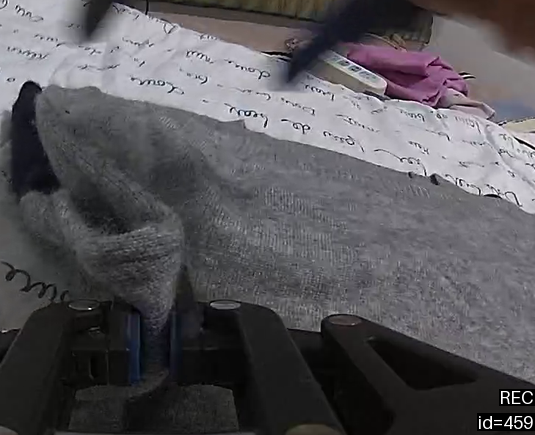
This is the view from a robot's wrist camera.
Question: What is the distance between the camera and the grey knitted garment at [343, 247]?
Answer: The depth is 26.6 cm.

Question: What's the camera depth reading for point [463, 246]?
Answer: Maybe 31.1 cm.

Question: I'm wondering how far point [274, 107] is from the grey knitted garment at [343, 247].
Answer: Around 23.0 cm.

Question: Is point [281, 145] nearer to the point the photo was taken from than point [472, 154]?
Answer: Yep

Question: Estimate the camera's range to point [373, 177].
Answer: Its depth is about 37.0 cm.

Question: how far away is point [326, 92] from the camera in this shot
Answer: Looks like 56.2 cm.

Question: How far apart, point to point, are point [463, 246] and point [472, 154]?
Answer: About 27.2 cm, straight-line.

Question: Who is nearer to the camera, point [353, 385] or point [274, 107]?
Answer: It looks like point [353, 385] is nearer.

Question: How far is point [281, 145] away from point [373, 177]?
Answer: Close to 6.6 cm.

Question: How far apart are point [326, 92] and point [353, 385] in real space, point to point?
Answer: Estimated: 50.5 cm.

